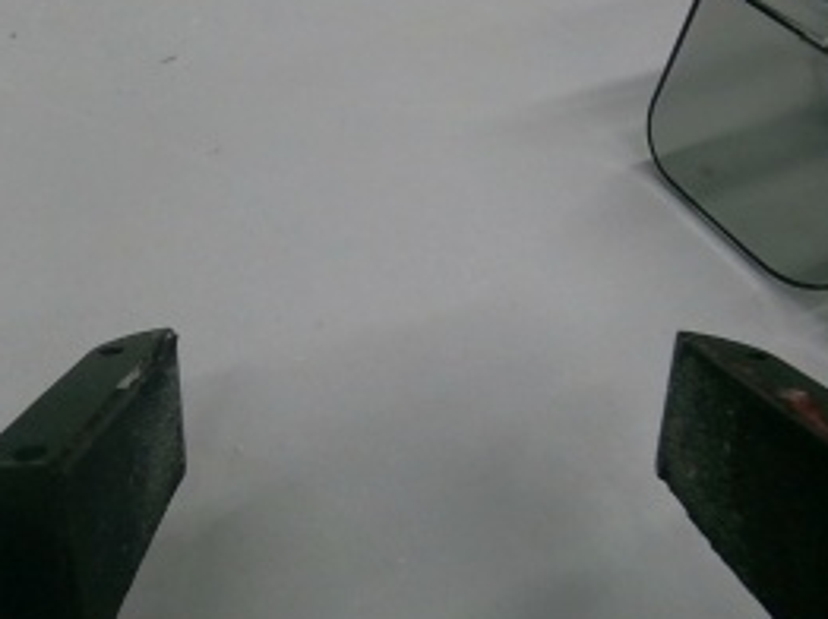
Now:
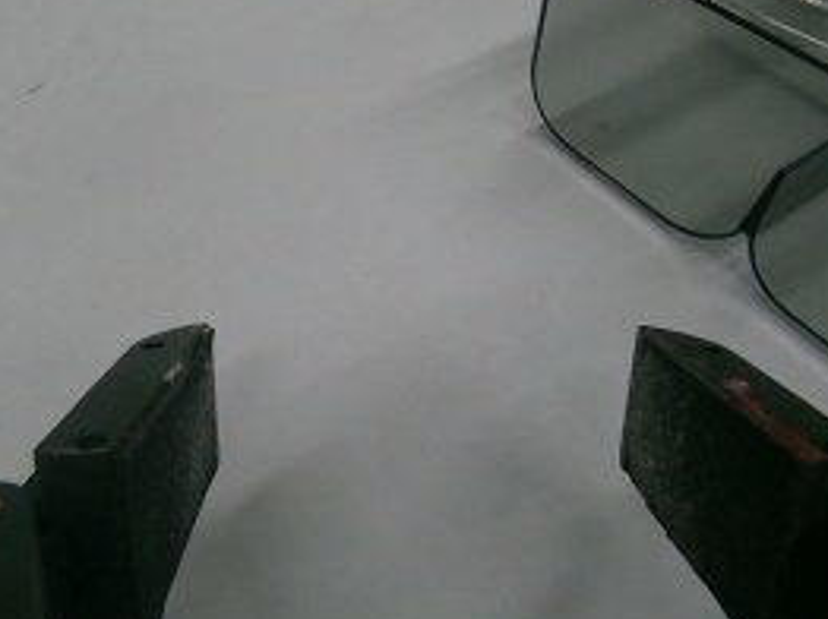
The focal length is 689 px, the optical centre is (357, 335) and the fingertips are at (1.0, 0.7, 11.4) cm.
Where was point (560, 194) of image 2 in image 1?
[659, 229]
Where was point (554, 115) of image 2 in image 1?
[663, 153]
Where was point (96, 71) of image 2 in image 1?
[226, 50]
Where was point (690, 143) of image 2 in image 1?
[801, 195]
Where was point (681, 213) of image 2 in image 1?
[781, 261]
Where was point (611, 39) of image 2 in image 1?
[736, 86]
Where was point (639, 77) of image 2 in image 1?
[758, 125]
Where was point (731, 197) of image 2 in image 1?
out of view
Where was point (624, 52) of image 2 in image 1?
[747, 99]
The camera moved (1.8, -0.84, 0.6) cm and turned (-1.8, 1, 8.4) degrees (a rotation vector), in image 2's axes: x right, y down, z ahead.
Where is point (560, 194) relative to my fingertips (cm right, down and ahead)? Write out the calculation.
Match in image 1: (659, 229)
Lens distortion: small
Without the rotation = (659, 229) rotated by (1.8, -1, -8.4) degrees = (626, 165)
Shift in x = 626 - 560 = 66 px
Pixels from centre = 626 - 357 = 269 px
Depth = (focal length * move right - pixels from centre * move ahead) / shift = (689 * 1.8 - 269 * 0.6) / 66 = (1240.2 - 161.4) / 66 = 1078.8 / 66 = 16.3 cm
Right of the camera = (x - centre x) * depth / focal length = (560 - 357) * 16.3 / 689 = 4.8 cm
Down from the camera = (y - centre y) * depth / focal length = (194 - 335) * 16.3 / 689 = -3.3 cm
Offset = (right, down, depth) - fingertips = (4.8, -3.3, 16.3) - (1.0, 0.7, 11.4) = (3.8, -4.0, 4.9) cm
Between the fingers? no
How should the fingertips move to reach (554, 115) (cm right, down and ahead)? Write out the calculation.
Match in image 1: (663, 153)
Lens distortion: small
Without the rotation = (663, 153) rotated by (1.8, -1, -8.4) degrees = (620, 89)
Shift in x = 620 - 554 = 66 px
Pixels from centre = 620 - 357 = 263 px
Depth = (focal length * move right - pixels from centre * move ahead) / shift = (689 * 1.8 - 263 * 0.6) / 66 = (1240.2 - 157.8) / 66 = 1082.4 / 66 = 16.4 cm
Right of the camera = (x - centre x) * depth / focal length = (554 - 357) * 16.4 / 689 = 4.7 cm
Down from the camera = (y - centre y) * depth / focal length = (115 - 335) * 16.4 / 689 = -5.2 cm
Offset = (right, down, depth) - fingertips = (4.7, -5.2, 16.4) - (1.0, 0.7, 11.4) = (3.7, -5.9, 5.0) cm
Between the fingers? no
